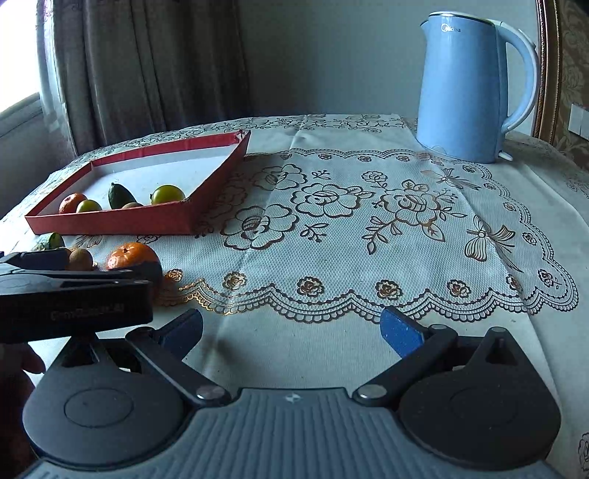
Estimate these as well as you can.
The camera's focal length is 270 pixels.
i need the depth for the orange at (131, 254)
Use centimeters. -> Approximately 17.0 centimeters.
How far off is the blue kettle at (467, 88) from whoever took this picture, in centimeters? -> Approximately 28.2 centimeters.
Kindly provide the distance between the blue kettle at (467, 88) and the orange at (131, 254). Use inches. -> About 17.3 inches apart.
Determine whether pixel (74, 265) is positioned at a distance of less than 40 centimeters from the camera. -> Yes.
